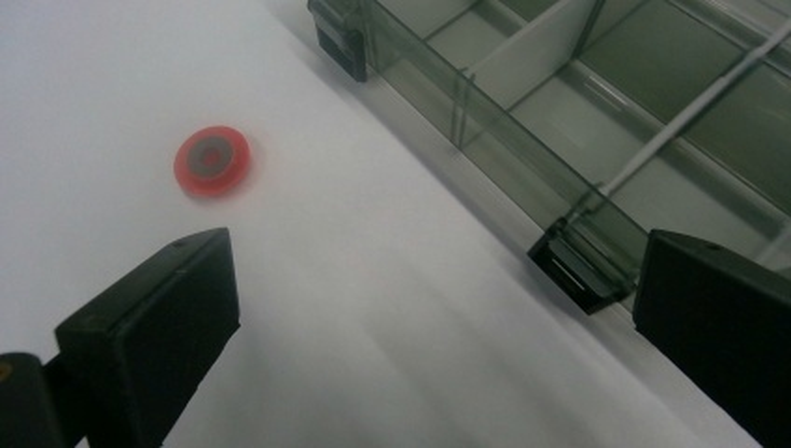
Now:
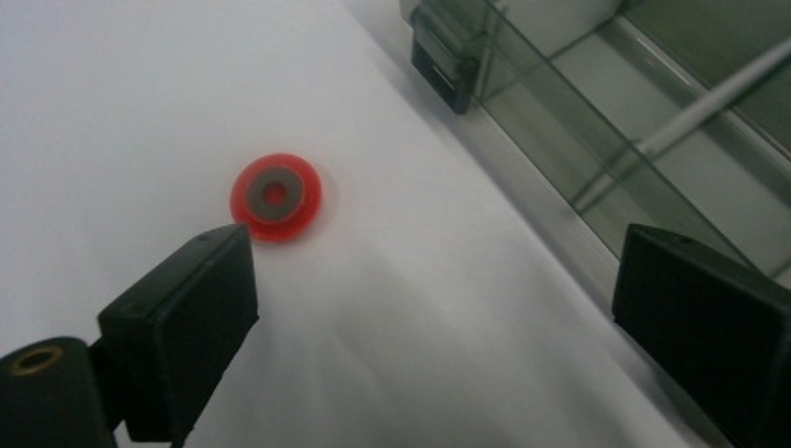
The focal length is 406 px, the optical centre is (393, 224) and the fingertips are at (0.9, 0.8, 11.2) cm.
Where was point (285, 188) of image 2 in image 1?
[218, 152]
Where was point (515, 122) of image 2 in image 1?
[407, 85]
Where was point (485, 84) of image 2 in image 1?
[376, 55]
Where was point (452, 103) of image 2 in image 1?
[352, 72]
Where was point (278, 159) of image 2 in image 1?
[214, 130]
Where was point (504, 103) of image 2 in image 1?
[398, 72]
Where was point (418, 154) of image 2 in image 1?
[330, 117]
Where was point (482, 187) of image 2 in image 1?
[383, 138]
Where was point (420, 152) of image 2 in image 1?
[332, 115]
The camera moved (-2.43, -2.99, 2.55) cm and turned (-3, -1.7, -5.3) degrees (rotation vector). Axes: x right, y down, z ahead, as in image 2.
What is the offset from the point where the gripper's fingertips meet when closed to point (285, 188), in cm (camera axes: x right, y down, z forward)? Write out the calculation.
Match in image 1: (218, 152)
Lens distortion: small
Corrected for the turn = (218, 152) rotated by (3, 1.7, 5.3) degrees = (238, 116)
Parallax in y = 116 - 188 = -72 px
Pixels from centre = 116 - 224 = -108 px
Depth = (focal length * move down - pixels from centre * move ahead) / parallax = (406 * (-2.99) - (-108) * 2.55) / (-72) = (-1213.94 - (-275.4)) / (-72) = -938.54 / (-72) = 13.0 cm
Right of the camera = (x - centre x) * depth / focal length = (285 - 393) * 13.0 / 406 = -3.5 cm
Down from the camera = (y - centre y) * depth / focal length = (188 - 224) * 13.0 / 406 = -1.2 cm
Offset = (right, down, depth) - fingertips = (-3.5, -1.2, 13.0) - (0.9, 0.8, 11.2) = (-4.4, -2.0, 1.8) cm
Is that point where the fingertips would close? no
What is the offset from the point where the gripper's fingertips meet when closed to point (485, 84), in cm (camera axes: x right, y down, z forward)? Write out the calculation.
Match in image 1: (376, 55)
Lens distortion: small
Corrected for the turn = (376, 55) rotated by (3, 1.7, 5.3) degrees = (405, 29)
Parallax in x = 405 - 485 = -80 px
Pixels from centre = 405 - 393 = 12 px
Depth = (focal length * move right - pixels from centre * move ahead) / parallax = (406 * (-2.43) - 12 * 2.55) / (-80) = (-986.58 - 30.6) / (-80) = -1017.18 / (-80) = 12.7 cm
Right of the camera = (x - centre x) * depth / focal length = (485 - 393) * 12.7 / 406 = 2.9 cm
Down from the camera = (y - centre y) * depth / focal length = (84 - 224) * 12.7 / 406 = -4.4 cm
Offset = (right, down, depth) - fingertips = (2.9, -4.4, 12.7) - (0.9, 0.8, 11.2) = (2.0, -5.2, 1.5) cm
Is that point where the fingertips would close? no
